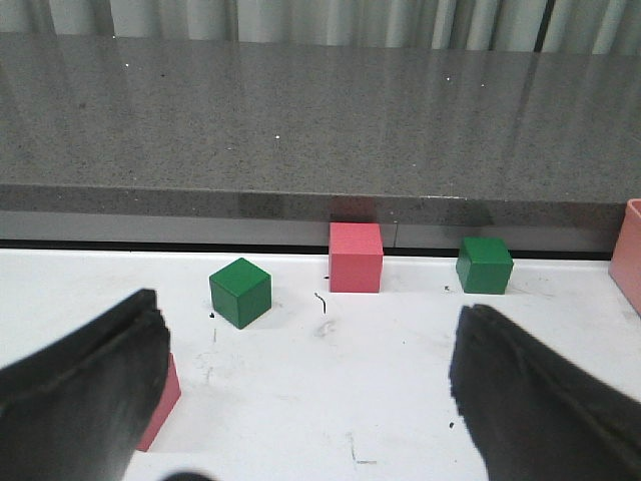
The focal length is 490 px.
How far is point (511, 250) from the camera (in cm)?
64.1
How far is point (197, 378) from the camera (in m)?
0.478
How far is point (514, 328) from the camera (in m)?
0.095
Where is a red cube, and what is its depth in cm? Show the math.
Location: (355, 243)
Opposite edges: (356, 223), (356, 292)
Apparent size = 292 - 223 = 69 px
Actual size ≈ 8.1 cm
Distance = focal length × actual size / apparent size = 490 × 8.1 / 69 = 57.5 cm
